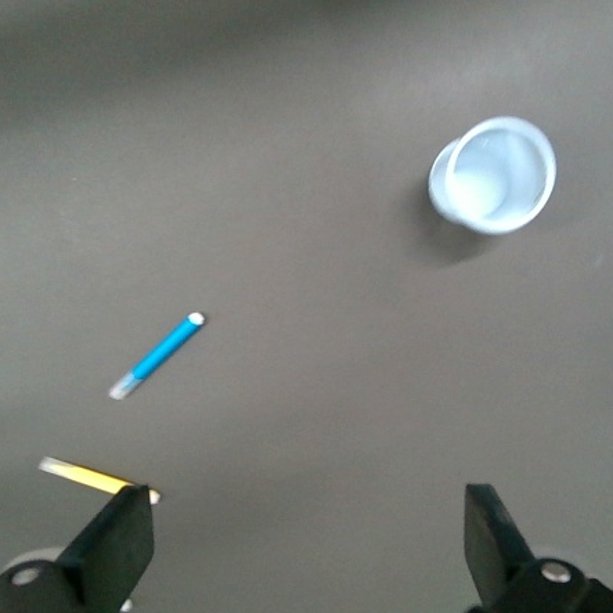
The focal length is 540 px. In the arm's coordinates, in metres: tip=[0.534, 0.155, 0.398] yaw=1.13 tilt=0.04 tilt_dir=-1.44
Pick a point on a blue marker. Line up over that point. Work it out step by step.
Blue marker: pixel (159, 357)
Spot straight below the gripper: (333, 317)
Gap right in the image ≈ -0.186 m
Gap up in the image ≈ -0.040 m
Image right, in the arm's axes = (cos(yaw), sin(yaw)) = (cos(1.13), sin(1.13)) = (0.427, 0.904)
Image up, in the arm's axes = (-sin(yaw), cos(yaw)) = (-0.904, 0.427)
Move = gap right · image right + gap up · image up = -0.186 · (0.427, 0.904) + (-0.040) · (-0.904, 0.427) = (-0.043, -0.185) m
Goal = tip + move = (0.534, 0.155) + (-0.043, -0.185) = (0.491, -0.030) m
Length of the move = √((-0.043)² + (-0.185)²) = 0.190 m
Lined up before the move (within 0.02 m)? 0.190 ≥ 0.02, so no
